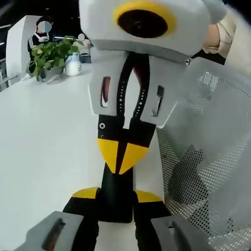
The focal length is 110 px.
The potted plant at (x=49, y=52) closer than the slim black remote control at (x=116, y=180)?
no
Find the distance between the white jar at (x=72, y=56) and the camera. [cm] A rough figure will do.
51 centimetres
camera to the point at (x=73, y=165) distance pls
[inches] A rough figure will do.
5 inches
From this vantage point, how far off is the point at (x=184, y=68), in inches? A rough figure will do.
3 inches
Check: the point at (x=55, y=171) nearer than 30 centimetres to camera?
yes
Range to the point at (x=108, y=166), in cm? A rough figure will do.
13 centimetres
